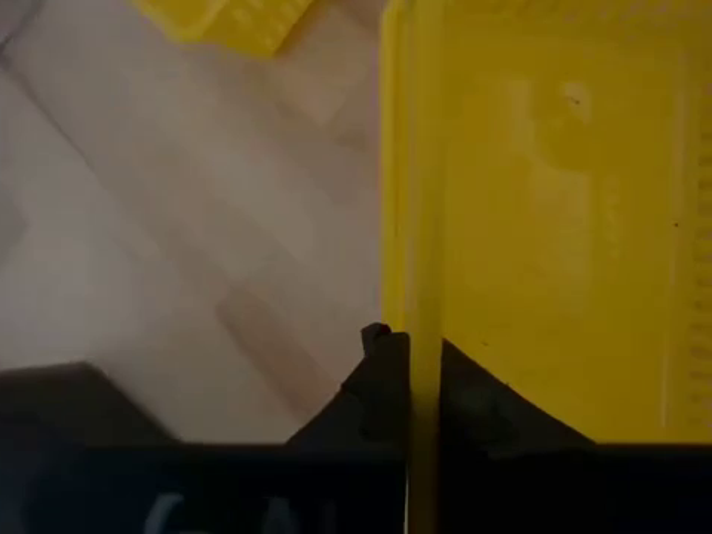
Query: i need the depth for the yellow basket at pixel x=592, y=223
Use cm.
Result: Depth: 16.8cm.
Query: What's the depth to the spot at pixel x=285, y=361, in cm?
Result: Looks like 21.1cm.
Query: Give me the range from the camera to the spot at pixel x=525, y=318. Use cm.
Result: Close to 16.6cm.
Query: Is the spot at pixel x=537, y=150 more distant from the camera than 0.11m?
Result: yes
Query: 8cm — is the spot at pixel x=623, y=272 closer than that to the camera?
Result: no
